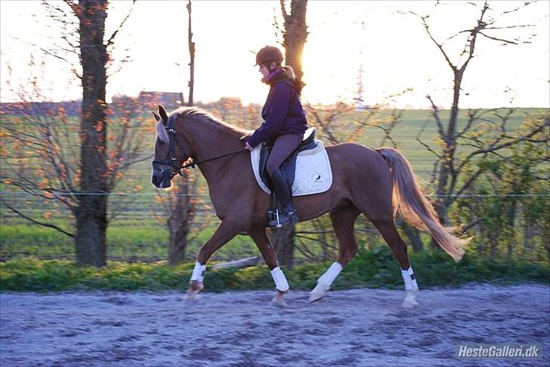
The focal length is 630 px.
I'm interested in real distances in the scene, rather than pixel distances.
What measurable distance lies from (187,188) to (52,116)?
8.02 ft

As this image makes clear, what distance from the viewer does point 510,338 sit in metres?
5.78

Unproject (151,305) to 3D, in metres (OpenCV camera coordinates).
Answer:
(-1.36, 1.34, 6.89)

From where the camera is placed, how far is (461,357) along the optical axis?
525cm

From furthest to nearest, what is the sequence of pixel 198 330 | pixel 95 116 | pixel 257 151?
1. pixel 95 116
2. pixel 257 151
3. pixel 198 330

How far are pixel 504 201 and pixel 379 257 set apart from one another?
278cm

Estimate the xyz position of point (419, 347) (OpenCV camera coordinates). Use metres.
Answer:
(1.26, 1.43, 5.48)

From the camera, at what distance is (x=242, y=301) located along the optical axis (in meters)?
7.05

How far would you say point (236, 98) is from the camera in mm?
10727

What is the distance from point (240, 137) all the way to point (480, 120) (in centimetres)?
529

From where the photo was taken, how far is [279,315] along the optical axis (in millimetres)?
6445

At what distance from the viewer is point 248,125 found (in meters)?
10.5

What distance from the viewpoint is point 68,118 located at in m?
9.63

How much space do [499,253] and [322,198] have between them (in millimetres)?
4384

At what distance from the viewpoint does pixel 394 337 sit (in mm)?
5746

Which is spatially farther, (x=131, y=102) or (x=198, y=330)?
(x=131, y=102)

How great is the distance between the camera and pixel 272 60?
22.0 ft

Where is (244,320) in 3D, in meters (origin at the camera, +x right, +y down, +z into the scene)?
(-0.30, 1.34, 6.15)

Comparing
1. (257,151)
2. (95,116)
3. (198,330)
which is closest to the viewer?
(198,330)

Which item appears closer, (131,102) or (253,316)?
(253,316)

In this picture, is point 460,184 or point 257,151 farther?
point 460,184

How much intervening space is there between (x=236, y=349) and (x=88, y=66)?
592cm

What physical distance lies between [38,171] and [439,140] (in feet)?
21.3
